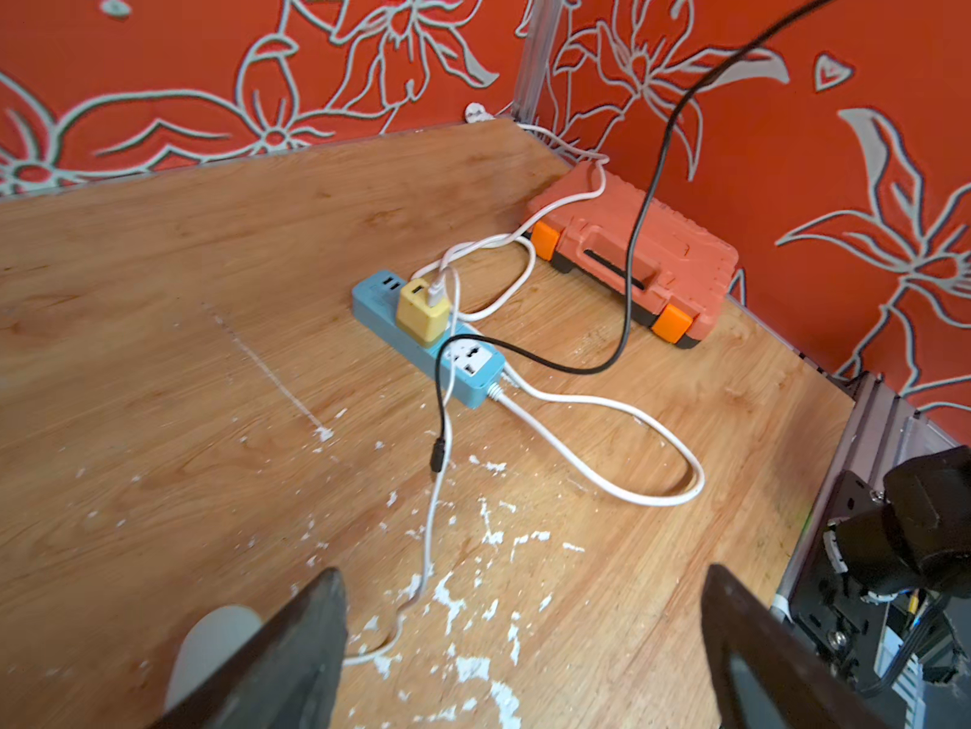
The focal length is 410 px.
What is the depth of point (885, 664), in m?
0.348
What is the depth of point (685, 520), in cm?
37.9
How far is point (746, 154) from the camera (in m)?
0.604
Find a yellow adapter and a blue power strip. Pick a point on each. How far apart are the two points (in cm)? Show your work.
Yellow adapter: pixel (422, 318), depth ≈ 34.8 cm
Blue power strip: pixel (479, 362), depth ≈ 38.3 cm
Offset in the image plane ≈ 5.7 cm
Depth offset = 38.3 - 34.8 = 3.5 cm
Straight-line distance = sqrt(offset in the image plane^2 + depth offset^2) = sqrt(5.7^2 + 3.5^2) = 6.7 cm
